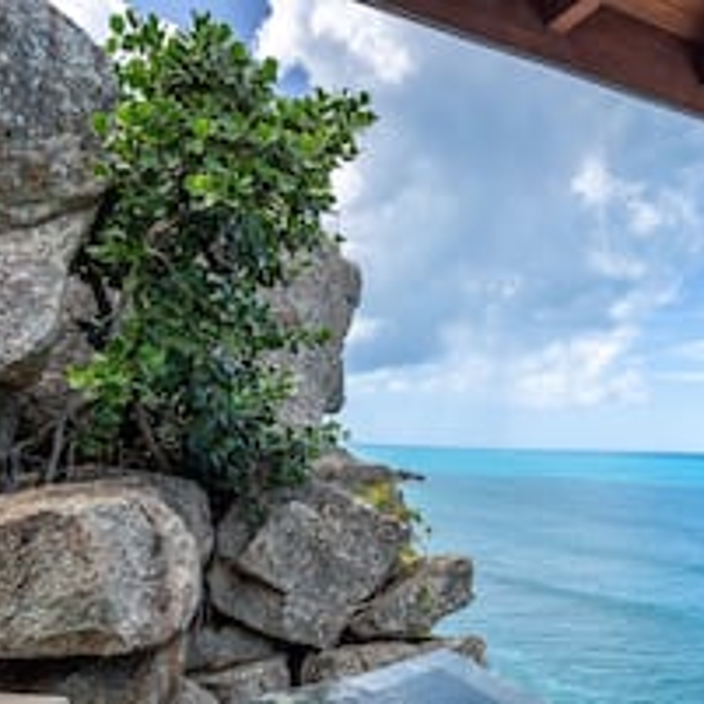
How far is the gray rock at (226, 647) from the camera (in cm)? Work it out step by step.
Endpoints: (186, 656), (278, 649)
Real size ~ 29.9 cm
Size in pixels = sqrt((278 - 186)**2 + (656 - 649)**2) = 92 px
Focal length ~ 830 px
Depth = focal length * real size / size in pixels = 830 * 29.9 / 92 = 269.8 cm
